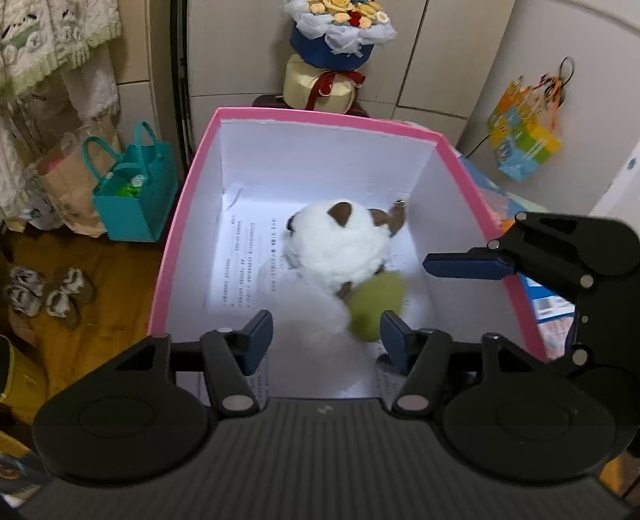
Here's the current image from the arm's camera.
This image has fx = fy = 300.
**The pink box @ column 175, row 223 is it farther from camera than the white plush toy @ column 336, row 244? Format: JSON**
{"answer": false}

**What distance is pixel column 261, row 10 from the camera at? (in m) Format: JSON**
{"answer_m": 0.624}

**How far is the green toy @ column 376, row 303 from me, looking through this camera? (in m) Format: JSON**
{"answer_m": 0.202}

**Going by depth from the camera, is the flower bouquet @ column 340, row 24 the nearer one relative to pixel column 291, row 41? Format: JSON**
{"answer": true}

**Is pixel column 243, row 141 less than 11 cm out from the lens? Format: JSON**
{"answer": false}

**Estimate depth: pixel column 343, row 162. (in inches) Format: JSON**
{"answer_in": 10.5}

